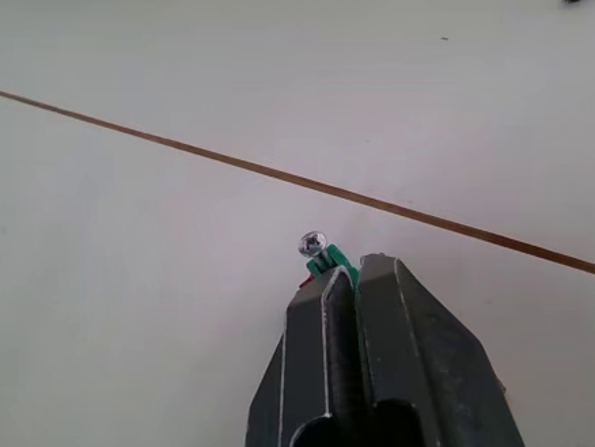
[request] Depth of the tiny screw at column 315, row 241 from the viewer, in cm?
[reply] 12cm.
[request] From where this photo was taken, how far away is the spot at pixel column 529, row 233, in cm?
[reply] 13cm.
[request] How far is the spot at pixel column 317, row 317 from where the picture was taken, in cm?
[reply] 8cm.
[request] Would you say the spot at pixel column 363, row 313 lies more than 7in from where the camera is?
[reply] No.
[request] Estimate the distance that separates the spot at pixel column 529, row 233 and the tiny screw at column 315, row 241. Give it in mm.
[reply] 52mm.
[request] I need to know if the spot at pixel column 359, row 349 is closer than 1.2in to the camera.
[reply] No.
